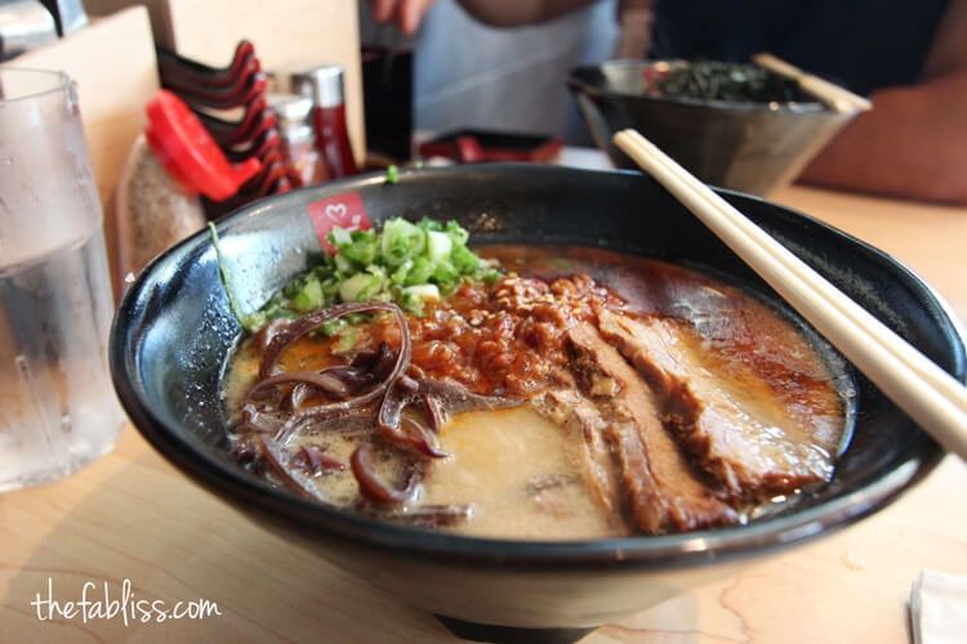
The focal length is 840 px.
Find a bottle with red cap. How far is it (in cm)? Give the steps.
Position in the image: (169, 182)
Edges: (123, 276), (197, 119)
Apparent size = sqrt((197 - 123)^2 + (276 - 119)^2) = 174 px
Actual size ≈ 7.5 cm
Distance from the camera = focal length * actual size / apparent size = 840 * 7.5 / 174 = 36.2 cm
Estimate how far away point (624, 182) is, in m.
0.340
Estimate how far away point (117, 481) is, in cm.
28.2
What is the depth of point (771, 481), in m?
0.224
